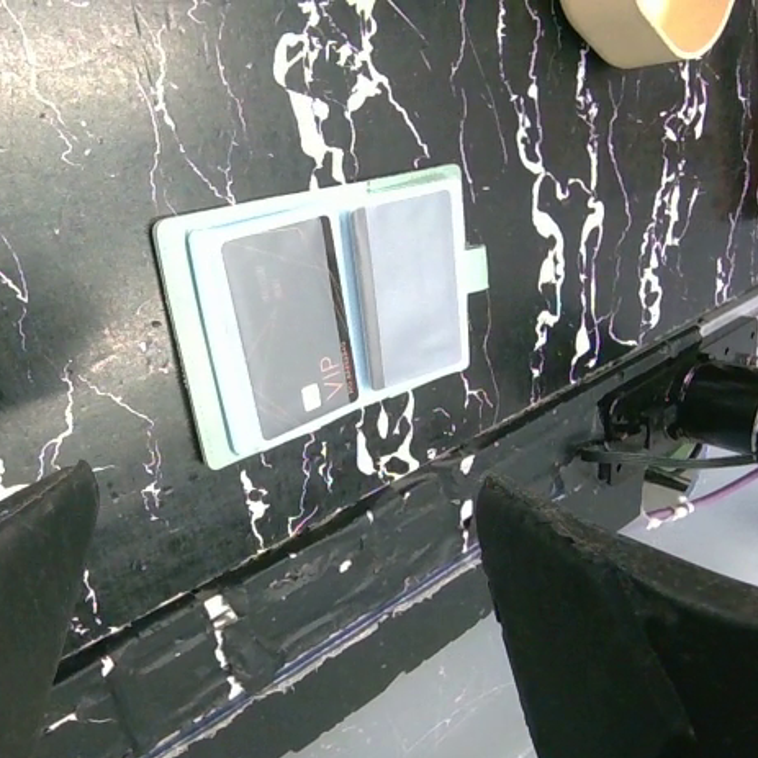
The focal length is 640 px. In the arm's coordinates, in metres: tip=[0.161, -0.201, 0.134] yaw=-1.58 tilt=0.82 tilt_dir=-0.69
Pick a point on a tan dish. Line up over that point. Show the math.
Tan dish: at (636, 33)
Spot straight below the gripper: (113, 376)
Error right in the image ~ 0.256 m
Error up in the image ~ 0.147 m
Image right, in the arm's axes = (cos(yaw), sin(yaw)) = (cos(-1.58), sin(-1.58)) = (-0.009, -1.000)
Image up, in the arm's axes = (-sin(yaw), cos(yaw)) = (1.000, -0.009)
Move = error right * image right + error up * image up = 0.256 * (-0.009, -1.000) + 0.147 * (1.000, -0.009) = (0.145, -0.257) m
Target = tip + move = (0.161, -0.201) + (0.145, -0.257) = (0.306, -0.458) m
Distance to move = sqrt(0.145**2 + (-0.257)**2) = 0.295 m
Lined up to begin with (within 0.02 m)? 0.295 >= 0.02, so no
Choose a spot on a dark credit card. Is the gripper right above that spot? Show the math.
Dark credit card: at (287, 293)
Spot straight below the gripper: (113, 376)
Error right in the image ~ 0.072 m
Error up in the image ~ 0.028 m
Image right, in the arm's axes = (cos(yaw), sin(yaw)) = (cos(-1.58), sin(-1.58)) = (-0.009, -1.000)
Image up, in the arm's axes = (-sin(yaw), cos(yaw)) = (1.000, -0.009)
Move = error right * image right + error up * image up = 0.072 * (-0.009, -1.000) + 0.028 * (1.000, -0.009) = (0.027, -0.072) m
Target = tip + move = (0.161, -0.201) + (0.027, -0.072) = (0.188, -0.273) m
Distance to move = sqrt(0.027**2 + (-0.072)**2) = 0.077 m
Lined up (within 0.02 m)? 0.077 >= 0.02, so no
